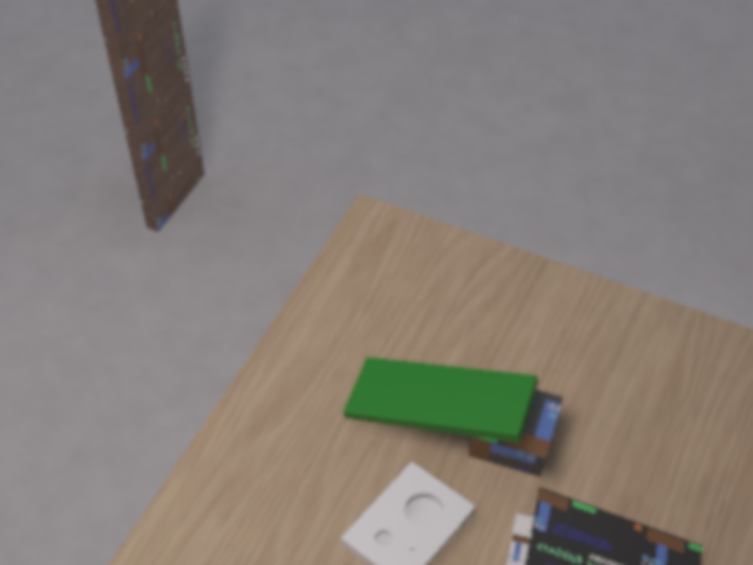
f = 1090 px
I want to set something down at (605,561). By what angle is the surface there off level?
Roughly 14°.

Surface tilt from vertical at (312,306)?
Roughly 90°.

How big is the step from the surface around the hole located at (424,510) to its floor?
Roughly 0.01 meters.

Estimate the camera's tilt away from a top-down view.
Roughly 40°.

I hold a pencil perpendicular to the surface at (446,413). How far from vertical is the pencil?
Roughly 16°.

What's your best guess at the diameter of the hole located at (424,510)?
Roughly 0.03 meters.

